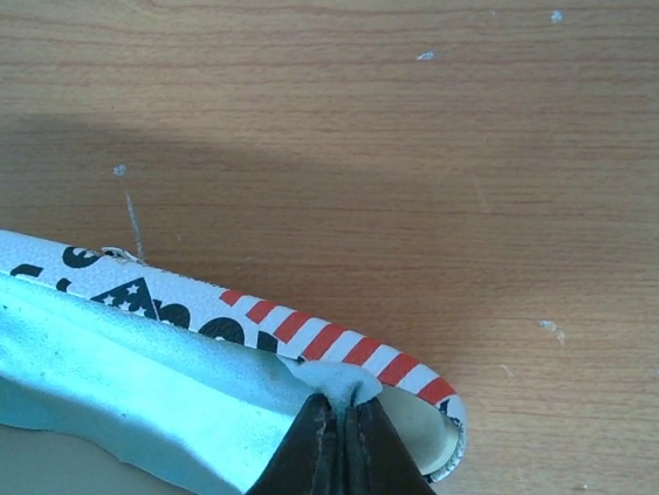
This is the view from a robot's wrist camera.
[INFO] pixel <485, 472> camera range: 5 inches.
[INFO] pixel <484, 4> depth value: 5 inches.
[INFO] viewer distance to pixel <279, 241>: 6 inches.
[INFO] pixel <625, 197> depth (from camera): 5 inches.
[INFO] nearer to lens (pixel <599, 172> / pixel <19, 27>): Pixel <599, 172>.
